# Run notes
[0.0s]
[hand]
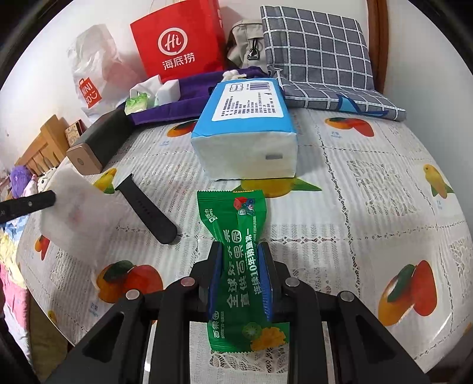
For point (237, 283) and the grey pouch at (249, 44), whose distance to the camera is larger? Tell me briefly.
It's the grey pouch at (249, 44).

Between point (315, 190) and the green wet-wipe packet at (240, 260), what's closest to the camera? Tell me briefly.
The green wet-wipe packet at (240, 260) is nearer.

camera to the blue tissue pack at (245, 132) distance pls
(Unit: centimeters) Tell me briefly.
It's about 13.6 centimeters away.

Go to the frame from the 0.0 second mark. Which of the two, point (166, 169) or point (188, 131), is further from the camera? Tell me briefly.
point (188, 131)

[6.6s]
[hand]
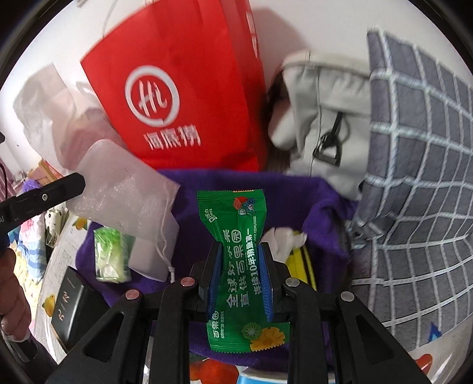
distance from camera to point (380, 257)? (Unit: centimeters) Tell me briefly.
13.5 centimeters, roughly.

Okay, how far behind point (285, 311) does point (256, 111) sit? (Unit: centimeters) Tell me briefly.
13.5 centimeters farther.

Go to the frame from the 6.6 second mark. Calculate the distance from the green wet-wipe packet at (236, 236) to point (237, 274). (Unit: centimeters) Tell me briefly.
That's roughly 2.6 centimeters.

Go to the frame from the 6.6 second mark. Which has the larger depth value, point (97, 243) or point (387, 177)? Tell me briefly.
Point (97, 243) is more distant.

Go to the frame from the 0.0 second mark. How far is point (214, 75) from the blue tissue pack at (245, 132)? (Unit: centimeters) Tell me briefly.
Roughly 36.8 centimeters.

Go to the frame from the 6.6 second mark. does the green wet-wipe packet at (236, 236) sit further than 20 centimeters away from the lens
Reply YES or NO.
NO

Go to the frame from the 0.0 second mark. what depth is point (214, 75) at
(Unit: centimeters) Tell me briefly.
The camera is 38.2 centimeters from point (214, 75).

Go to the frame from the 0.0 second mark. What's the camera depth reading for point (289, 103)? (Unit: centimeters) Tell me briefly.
25.5 centimeters, roughly.

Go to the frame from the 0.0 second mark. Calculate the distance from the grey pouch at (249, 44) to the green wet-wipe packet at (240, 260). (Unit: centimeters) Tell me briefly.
Looks like 48.9 centimeters.

